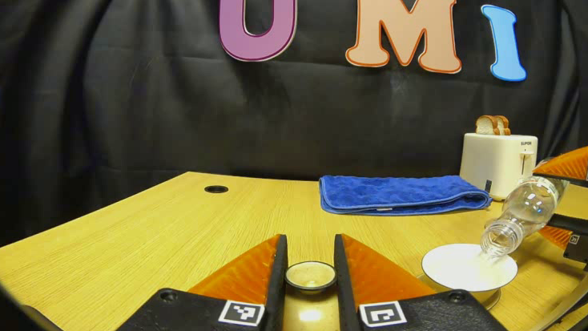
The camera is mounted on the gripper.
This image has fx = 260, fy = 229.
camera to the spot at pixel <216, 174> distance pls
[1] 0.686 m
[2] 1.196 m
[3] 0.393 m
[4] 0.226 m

1

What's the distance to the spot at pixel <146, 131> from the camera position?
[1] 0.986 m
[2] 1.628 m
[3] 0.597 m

3

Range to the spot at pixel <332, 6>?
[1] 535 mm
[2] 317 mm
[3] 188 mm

1

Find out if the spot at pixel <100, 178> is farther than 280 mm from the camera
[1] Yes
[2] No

1

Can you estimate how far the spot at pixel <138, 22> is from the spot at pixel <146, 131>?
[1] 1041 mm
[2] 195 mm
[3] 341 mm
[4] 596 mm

3

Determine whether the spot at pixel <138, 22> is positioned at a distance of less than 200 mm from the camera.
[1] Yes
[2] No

2

